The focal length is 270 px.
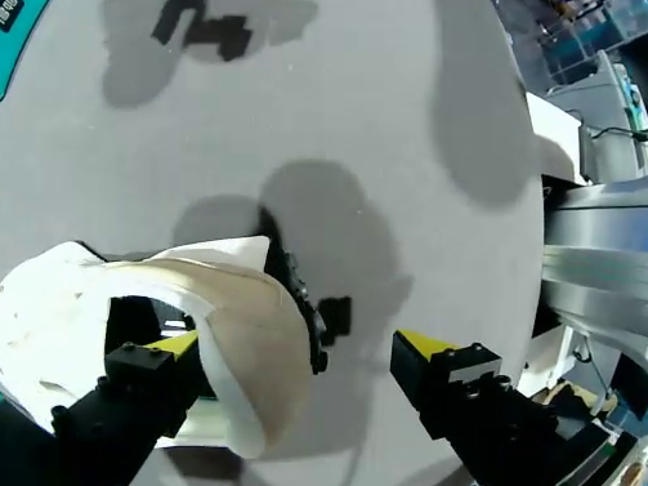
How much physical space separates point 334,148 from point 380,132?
0.038 m

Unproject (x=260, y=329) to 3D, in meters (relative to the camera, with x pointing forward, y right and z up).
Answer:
(0.076, -0.018, -0.026)

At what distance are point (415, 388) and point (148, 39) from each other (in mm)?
290

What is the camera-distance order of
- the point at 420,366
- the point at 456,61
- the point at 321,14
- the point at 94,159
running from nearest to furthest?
the point at 420,366 < the point at 94,159 < the point at 321,14 < the point at 456,61

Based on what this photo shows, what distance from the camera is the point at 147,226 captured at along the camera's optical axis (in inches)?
6.23

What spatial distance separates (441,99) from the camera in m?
0.188

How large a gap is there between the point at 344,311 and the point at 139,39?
11.08 inches

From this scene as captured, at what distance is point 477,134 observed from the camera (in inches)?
7.71

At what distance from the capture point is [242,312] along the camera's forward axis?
77 millimetres

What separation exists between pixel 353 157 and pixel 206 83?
4.73 inches

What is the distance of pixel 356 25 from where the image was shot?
0.567 feet

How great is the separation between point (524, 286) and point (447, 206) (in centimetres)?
12.9

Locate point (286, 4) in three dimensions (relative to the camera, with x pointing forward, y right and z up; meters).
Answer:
(0.162, -0.029, 0.199)

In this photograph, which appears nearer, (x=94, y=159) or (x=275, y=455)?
(x=94, y=159)

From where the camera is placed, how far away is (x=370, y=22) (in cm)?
17.4

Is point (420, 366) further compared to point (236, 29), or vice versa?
point (236, 29)

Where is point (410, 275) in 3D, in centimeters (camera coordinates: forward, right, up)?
(19.1, 6.3, -2.4)

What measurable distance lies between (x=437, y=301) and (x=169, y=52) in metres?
0.290

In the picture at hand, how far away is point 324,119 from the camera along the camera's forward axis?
17.4 centimetres

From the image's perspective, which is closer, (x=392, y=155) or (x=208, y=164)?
(x=208, y=164)

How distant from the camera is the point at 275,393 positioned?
6.5 cm

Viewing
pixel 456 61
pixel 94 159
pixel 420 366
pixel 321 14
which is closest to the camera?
pixel 420 366

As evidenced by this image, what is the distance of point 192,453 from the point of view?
0.560 feet
